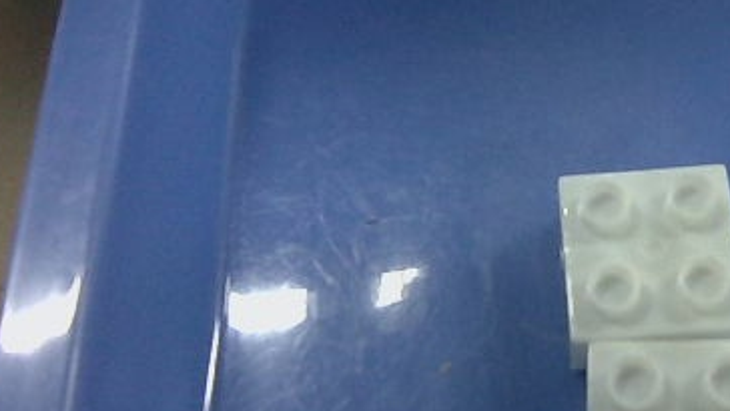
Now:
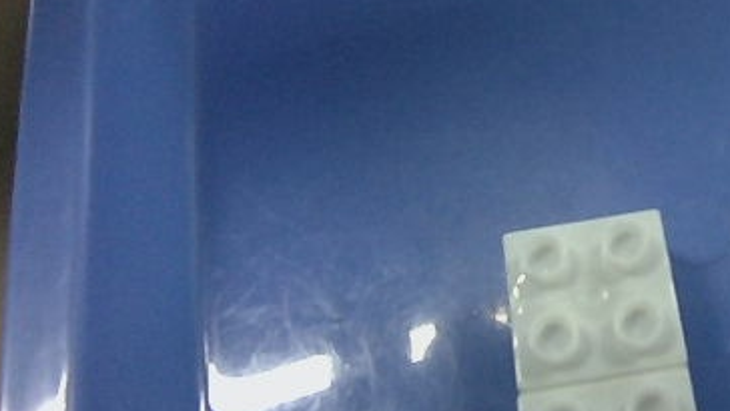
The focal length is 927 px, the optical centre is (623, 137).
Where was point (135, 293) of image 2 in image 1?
[167, 162]
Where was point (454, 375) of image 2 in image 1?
[488, 299]
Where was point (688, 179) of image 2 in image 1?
out of view
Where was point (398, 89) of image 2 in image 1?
[462, 1]
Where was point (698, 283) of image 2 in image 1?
out of view
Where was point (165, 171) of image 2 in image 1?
[210, 45]
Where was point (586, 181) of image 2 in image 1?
[648, 123]
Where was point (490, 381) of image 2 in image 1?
[525, 311]
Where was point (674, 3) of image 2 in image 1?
out of view
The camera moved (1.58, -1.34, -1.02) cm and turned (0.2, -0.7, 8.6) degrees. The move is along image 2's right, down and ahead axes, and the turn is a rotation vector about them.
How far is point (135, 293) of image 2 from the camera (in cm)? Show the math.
In image 1: (167, 162)
Lens distortion: small
With the camera's turn undone = (167, 162) rotated by (-0.2, 0.7, -8.6) degrees = (190, 232)
Shift in y = 232 - 293 = -61 px
Pixels from centre = 232 - 137 = 95 px
Depth = (focal length * move down - pixels from centre * move ahead) / shift = (927 * (-1.34) - 95 * (-1.02)) / (-61) = (-1242.18 - (-96.9)) / (-61) = -1145.28 / (-61) = 18.8 cm
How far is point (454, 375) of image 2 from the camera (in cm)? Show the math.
In image 1: (488, 299)
Lens distortion: small
With the camera's turn undone = (488, 299) rotated by (-0.2, 0.7, -8.6) degrees = (525, 320)
Shift in x = 525 - 454 = 71 px
Pixels from centre = 525 - 623 = -98 px
Depth = (focal length * move right - pixels from centre * move ahead) / shift = (927 * 1.58 - (-98) * (-1.02)) / 71 = (1464.66 - 99.96) / 71 = 1364.7 / 71 = 19.2 cm
